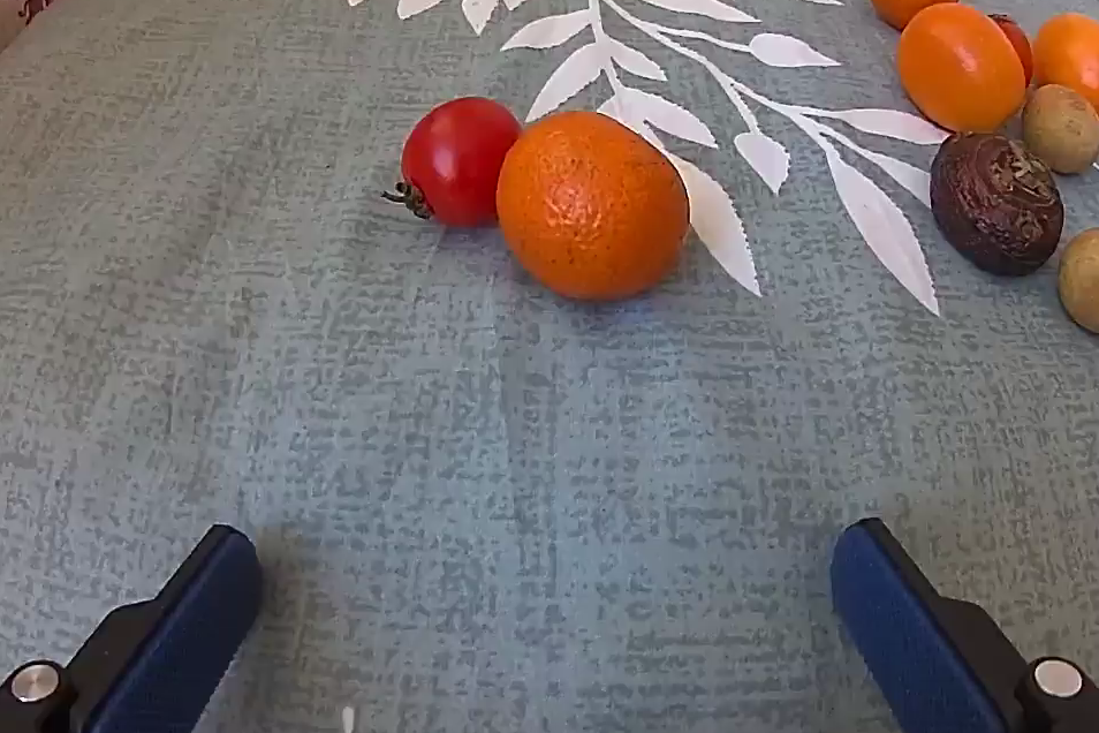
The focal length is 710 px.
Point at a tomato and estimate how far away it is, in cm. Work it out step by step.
Position in the image: (456, 159)
Edge pixels: (439, 222), (472, 97)
Size in the image = √((472 − 439)² + (222 − 97)²) = 129 px
Real size ≈ 2.8 cm
Depth = focal length × real size ÷ size in the image = 710 × 2.8 ÷ 129 = 15.4 cm
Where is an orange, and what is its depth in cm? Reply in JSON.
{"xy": [592, 205], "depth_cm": 12.4}
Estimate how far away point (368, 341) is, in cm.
13.6
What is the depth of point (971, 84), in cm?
16.4
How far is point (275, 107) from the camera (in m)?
0.182
